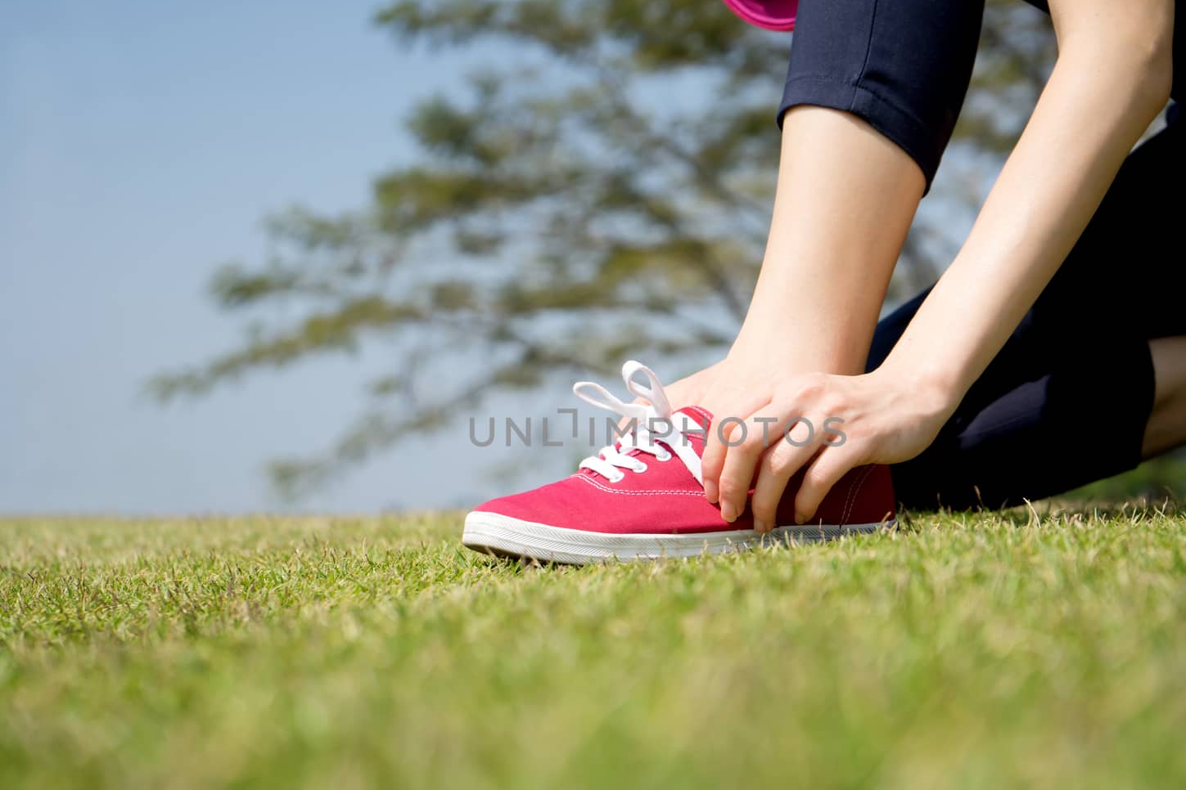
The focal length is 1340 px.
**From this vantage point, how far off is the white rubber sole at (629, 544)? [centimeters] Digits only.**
78.7

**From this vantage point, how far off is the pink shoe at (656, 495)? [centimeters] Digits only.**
79.6

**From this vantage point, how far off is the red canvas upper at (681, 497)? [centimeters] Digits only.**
79.9

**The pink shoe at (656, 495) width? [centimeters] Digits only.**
11.2

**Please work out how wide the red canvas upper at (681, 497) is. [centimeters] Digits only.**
7.2

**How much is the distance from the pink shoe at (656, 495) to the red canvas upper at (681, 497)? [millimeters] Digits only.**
15

